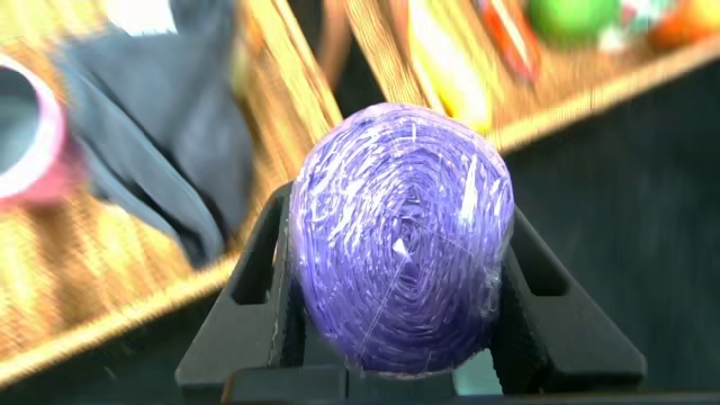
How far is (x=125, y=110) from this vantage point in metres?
0.21

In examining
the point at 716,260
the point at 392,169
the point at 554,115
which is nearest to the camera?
the point at 392,169

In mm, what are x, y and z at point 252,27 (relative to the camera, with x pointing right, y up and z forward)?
(-82, 141, 294)

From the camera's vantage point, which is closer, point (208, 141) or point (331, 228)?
point (331, 228)

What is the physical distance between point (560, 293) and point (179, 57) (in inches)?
8.78

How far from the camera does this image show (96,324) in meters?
0.20

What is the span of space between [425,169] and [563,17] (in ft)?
1.14

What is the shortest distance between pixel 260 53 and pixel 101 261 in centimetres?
20.2

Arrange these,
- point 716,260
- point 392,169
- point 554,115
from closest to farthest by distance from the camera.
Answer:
point 392,169 < point 554,115 < point 716,260

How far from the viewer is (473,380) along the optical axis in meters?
0.26

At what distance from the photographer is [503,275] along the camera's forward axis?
0.08 meters

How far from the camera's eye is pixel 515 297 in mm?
77

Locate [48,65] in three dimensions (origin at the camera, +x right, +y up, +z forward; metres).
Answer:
(-0.231, 0.103, 0.273)

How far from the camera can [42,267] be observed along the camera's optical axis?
24.8cm

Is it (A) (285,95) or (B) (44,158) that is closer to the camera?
(B) (44,158)

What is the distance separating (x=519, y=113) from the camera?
0.35 m

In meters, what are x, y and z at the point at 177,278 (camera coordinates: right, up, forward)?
(-0.129, -0.057, 0.265)

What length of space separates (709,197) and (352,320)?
496mm

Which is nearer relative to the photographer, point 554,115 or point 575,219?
point 554,115

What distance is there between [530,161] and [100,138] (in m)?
0.35

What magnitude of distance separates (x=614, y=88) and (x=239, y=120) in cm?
31.0

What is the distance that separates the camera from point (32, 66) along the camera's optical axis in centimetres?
27.0

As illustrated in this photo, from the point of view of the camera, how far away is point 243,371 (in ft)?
0.21
